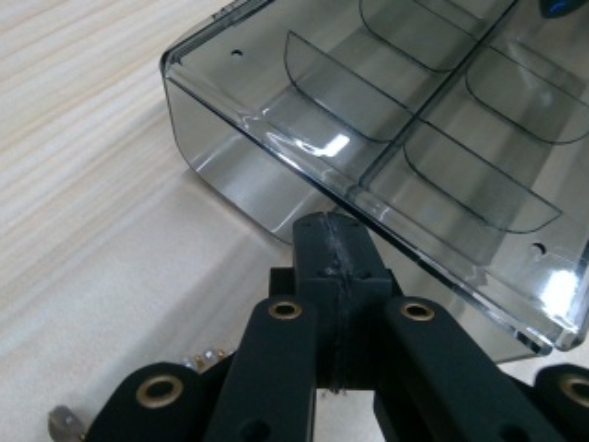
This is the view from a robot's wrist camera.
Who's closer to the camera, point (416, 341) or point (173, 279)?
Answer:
point (416, 341)
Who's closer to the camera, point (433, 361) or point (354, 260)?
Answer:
point (433, 361)
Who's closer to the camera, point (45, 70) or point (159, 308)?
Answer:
point (159, 308)
